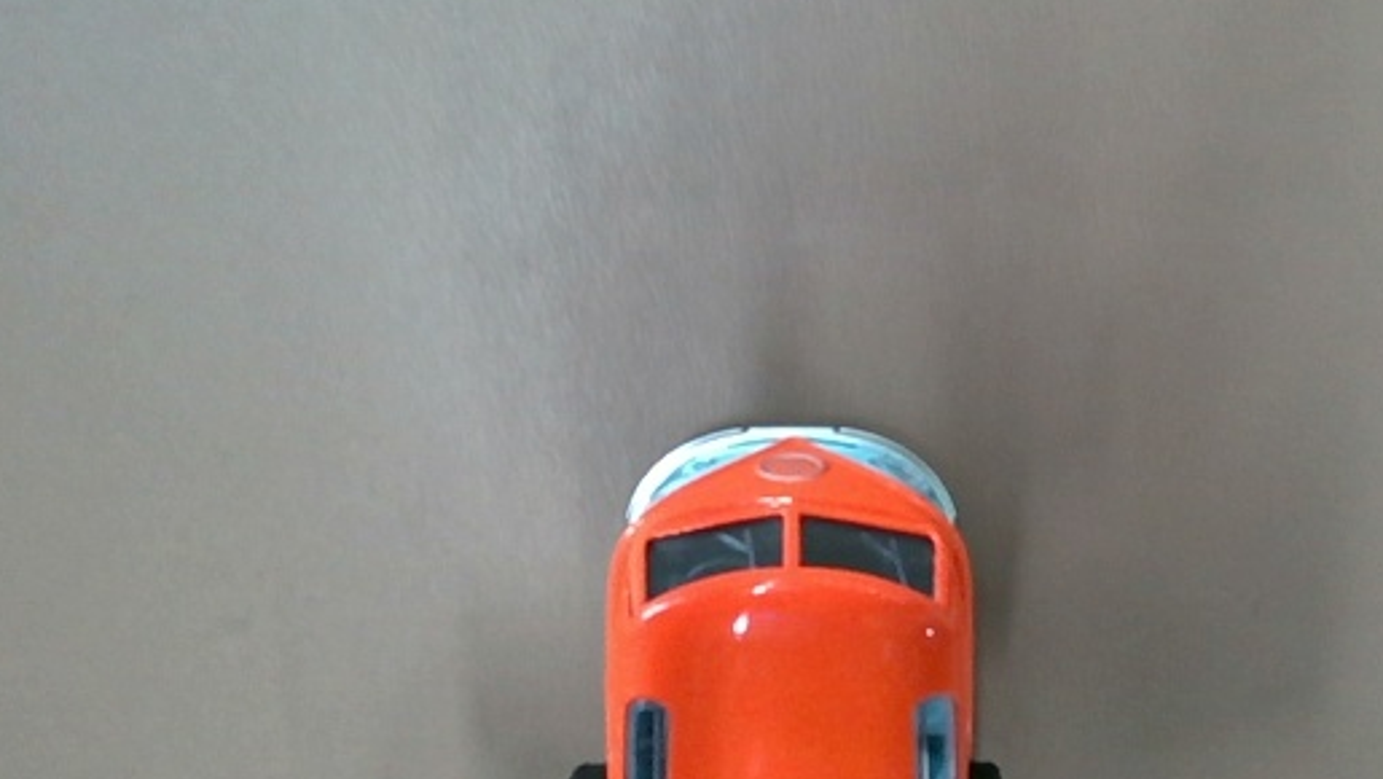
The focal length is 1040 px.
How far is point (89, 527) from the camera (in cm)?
16.3
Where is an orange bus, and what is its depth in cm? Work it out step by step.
Location: (790, 578)
Endpoints: (608, 741), (970, 741)
Span in pixels = 970 − 608 = 362 px
Actual span ≈ 4.5 cm
Depth = focal length × actual span / span in pixels = 1040 × 4.5 / 362 = 12.9 cm
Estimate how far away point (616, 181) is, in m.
0.162
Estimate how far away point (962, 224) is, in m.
0.166
